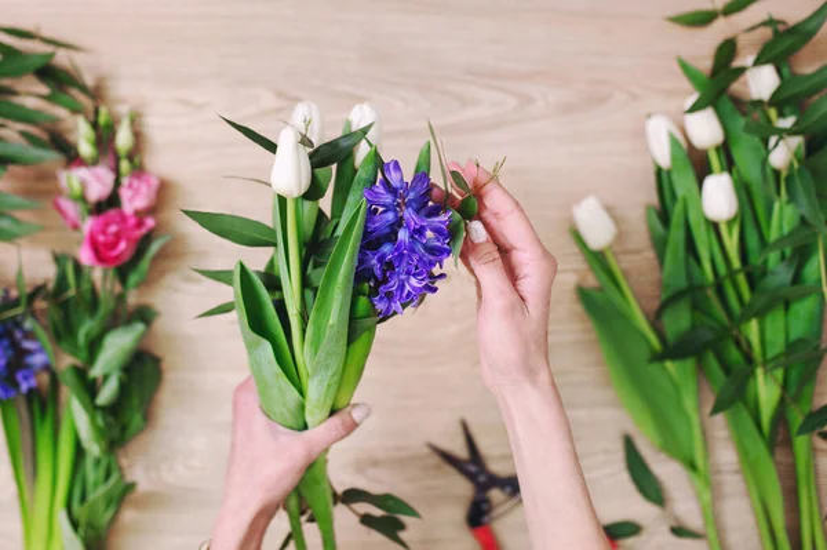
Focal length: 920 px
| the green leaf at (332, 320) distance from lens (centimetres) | 63.8 |
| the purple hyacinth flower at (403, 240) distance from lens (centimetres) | 61.3 |
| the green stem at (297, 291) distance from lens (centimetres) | 66.0 |
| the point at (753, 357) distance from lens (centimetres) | 90.6 |
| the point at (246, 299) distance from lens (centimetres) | 66.6 |
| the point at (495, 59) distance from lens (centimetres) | 95.6 |
